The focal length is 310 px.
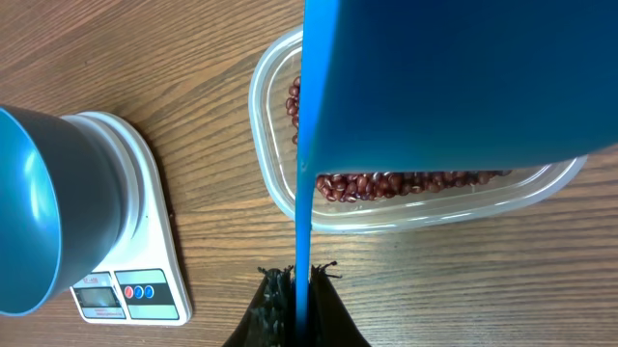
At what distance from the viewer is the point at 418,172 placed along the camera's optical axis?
0.570ft

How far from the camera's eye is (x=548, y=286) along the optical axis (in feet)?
0.662

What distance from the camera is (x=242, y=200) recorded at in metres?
0.276

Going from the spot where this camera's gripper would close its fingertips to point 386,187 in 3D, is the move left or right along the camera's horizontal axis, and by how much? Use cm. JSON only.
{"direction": "right", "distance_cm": 4.7}

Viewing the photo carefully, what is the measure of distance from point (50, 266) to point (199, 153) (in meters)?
0.177

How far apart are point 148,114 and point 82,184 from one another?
0.102 meters

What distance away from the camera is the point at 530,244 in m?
0.203

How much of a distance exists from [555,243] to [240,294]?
0.809ft

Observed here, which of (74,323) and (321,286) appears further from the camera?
(74,323)

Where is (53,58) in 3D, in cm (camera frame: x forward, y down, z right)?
(34.4, -12.6, -28.0)

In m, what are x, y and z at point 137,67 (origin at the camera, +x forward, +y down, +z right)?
(0.303, -0.101, -0.164)

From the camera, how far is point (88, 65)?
0.326 meters

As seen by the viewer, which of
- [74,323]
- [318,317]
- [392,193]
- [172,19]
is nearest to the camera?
[318,317]

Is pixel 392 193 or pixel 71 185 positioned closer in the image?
pixel 392 193

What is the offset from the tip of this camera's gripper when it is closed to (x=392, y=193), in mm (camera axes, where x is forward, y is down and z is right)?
(90, -22, 51)

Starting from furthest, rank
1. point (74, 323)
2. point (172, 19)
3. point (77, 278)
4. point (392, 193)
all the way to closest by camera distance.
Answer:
point (74, 323) > point (172, 19) > point (77, 278) > point (392, 193)

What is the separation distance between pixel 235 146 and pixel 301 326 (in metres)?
0.219

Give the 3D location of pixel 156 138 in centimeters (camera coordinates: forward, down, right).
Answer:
(30.3, -3.3, -14.5)

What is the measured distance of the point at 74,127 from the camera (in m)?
0.257

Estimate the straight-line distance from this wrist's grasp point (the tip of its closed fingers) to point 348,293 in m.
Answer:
0.172

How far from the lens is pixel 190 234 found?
0.987 ft

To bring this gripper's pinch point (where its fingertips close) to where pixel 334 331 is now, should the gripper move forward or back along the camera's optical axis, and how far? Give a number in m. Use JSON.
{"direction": "back", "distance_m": 0.035}

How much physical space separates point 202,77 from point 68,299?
328 mm

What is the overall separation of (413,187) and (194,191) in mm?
202

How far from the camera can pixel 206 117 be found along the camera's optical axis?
0.280m

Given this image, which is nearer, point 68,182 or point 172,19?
point 68,182

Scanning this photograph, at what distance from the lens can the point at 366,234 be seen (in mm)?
241
